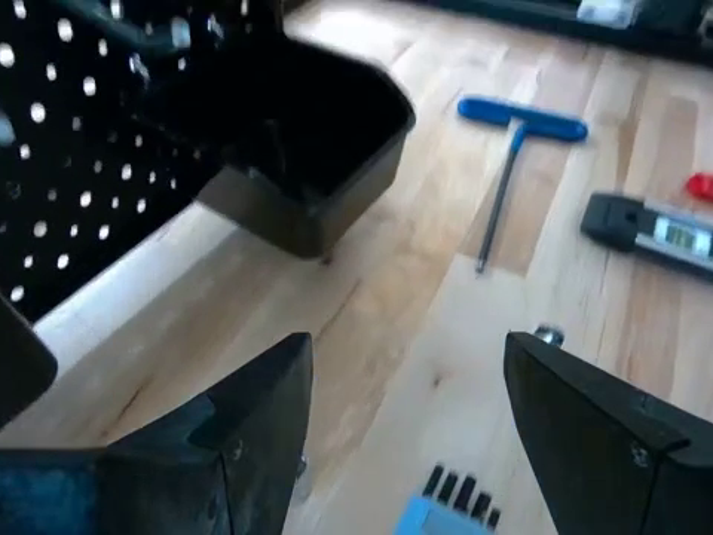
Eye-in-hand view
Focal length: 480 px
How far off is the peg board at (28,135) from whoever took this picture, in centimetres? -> about 20.9 cm
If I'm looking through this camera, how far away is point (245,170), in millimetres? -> about 201 mm
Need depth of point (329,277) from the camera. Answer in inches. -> about 11.4 in
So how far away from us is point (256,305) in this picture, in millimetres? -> about 278 mm
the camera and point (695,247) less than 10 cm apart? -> nope
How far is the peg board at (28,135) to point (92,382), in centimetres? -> about 12.2 cm
